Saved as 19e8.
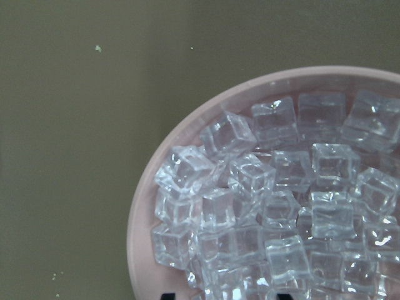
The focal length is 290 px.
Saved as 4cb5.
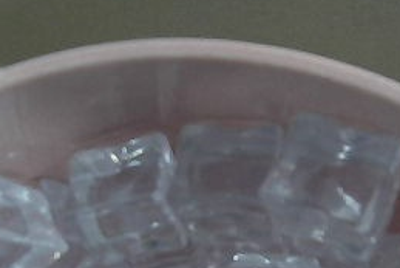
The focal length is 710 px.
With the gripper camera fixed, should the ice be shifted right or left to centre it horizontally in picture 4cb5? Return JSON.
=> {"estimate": "left"}
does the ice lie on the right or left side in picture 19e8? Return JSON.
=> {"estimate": "right"}
